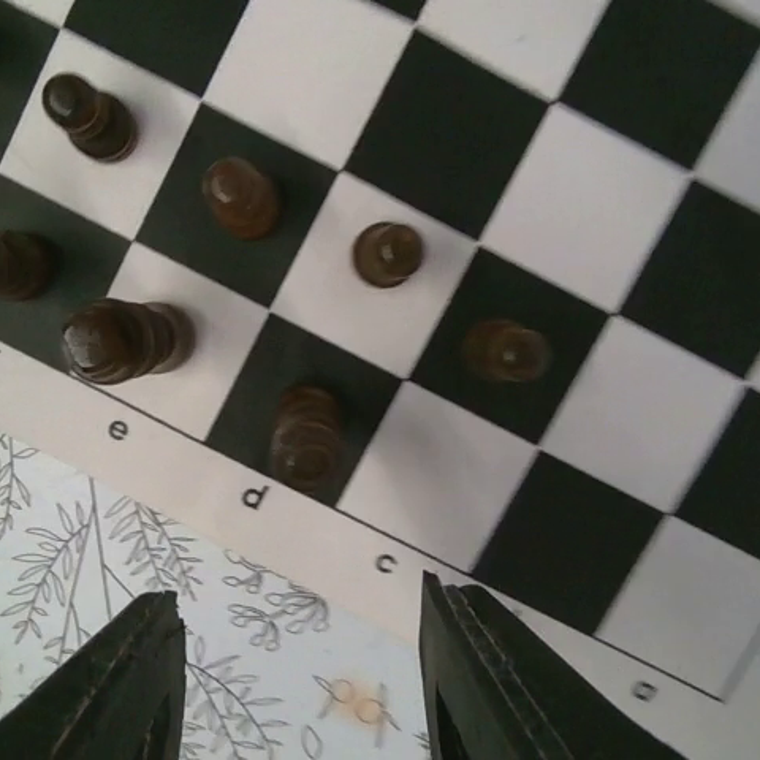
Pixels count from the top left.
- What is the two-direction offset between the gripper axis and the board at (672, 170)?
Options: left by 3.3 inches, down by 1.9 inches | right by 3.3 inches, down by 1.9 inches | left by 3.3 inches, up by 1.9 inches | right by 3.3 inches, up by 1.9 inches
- right by 3.3 inches, up by 1.9 inches
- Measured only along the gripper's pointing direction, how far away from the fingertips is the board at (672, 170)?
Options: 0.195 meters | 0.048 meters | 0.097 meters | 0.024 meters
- 0.097 meters
